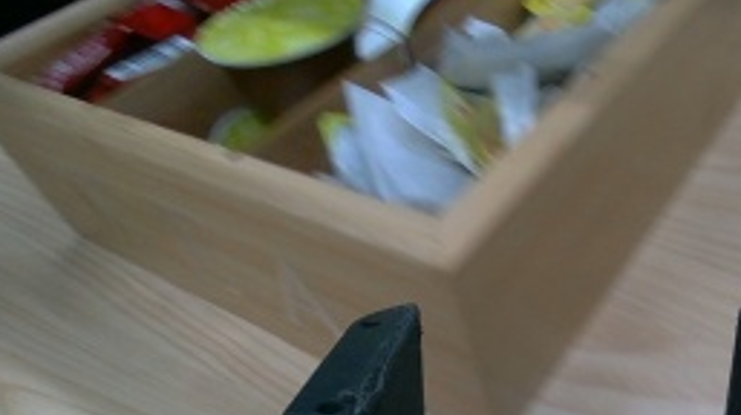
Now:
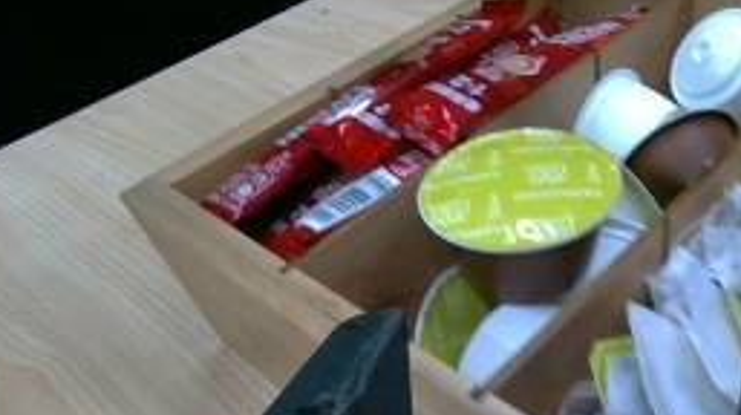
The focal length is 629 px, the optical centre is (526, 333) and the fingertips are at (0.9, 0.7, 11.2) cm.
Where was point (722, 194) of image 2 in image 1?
[457, 24]
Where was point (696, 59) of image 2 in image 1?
out of view
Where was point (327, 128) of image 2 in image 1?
[134, 15]
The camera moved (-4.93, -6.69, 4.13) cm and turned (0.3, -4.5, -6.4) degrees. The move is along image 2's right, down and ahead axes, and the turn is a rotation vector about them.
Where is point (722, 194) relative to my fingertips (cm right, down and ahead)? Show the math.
Match in image 1: (457, 24)
Lens distortion: small
With the camera's turn undone = (457, 24) rotated by (-0.3, 4.5, 6.4) degrees = (541, 26)
Shift in x = 541 - 722 = -181 px
Pixels from centre = 541 - 526 = 15 px
Depth = (focal length · move right - pixels from centre · move ahead) / shift = (629 · (-4.93) - 15 · 4.13) / (-181) = (-3100.97 - 61.95) / (-181) = -3162.92 / (-181) = 17.5 cm
Right of the camera = (x - centre x) · depth / focal length = (722 - 526) · 17.5 / 629 = 5.5 cm
Down from the camera = (y - centre y) · depth / focal length = (194 - 333) · 17.5 / 629 = -3.9 cm
From the fingertips = (right, down, depth) - fingertips = (5.5, -3.9, 17.5) - (0.9, 0.7, 11.2) = (4.6, -4.6, 6.3) cm
Between the fingers? no
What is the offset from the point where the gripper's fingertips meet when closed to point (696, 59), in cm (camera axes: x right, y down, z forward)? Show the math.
Match in image 1: out of view, so can't triangulate
Estimated depth ≈ 22.4 cm
Right of the camera = (x - centre x) · depth / focal length = (696 - 526) · 22.4 / 629 = 6.1 cm
Down from the camera = (y - centre y) · depth / focal length = (59 - 333) · 22.4 / 629 = -9.8 cm
From the fingertips = (right, down, depth) - fingertips = (6.1, -9.8, 22.4) - (0.9, 0.7, 11.2) = (5.2, -10.5, 11.2) cm
Between the fingers? no
